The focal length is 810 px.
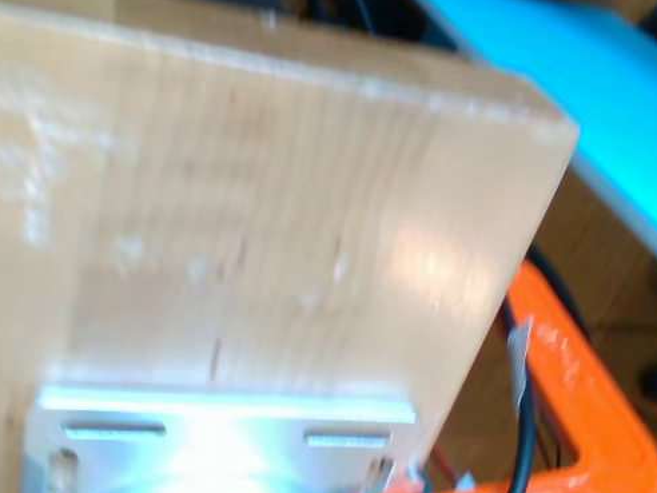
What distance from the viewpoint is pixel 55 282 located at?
23.8 centimetres

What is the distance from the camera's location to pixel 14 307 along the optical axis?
0.787ft

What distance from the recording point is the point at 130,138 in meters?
0.219

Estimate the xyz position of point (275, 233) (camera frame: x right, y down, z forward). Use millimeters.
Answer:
(-16, -4, 245)

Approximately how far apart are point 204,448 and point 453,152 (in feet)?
0.423

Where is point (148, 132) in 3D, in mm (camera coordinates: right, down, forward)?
(-48, -30, 219)

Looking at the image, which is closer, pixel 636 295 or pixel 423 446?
pixel 423 446

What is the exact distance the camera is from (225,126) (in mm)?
223

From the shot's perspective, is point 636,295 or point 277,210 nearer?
point 277,210

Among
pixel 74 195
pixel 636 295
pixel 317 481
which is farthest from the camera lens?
pixel 636 295

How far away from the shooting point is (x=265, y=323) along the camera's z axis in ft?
0.858

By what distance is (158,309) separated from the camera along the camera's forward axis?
25.0cm

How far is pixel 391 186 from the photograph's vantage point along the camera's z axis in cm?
24.3

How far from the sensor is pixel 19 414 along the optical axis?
261 mm

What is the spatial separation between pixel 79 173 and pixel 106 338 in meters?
0.057

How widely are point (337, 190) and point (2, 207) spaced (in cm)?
9.3

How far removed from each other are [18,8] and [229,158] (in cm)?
6.4

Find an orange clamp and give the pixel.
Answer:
[580, 449]
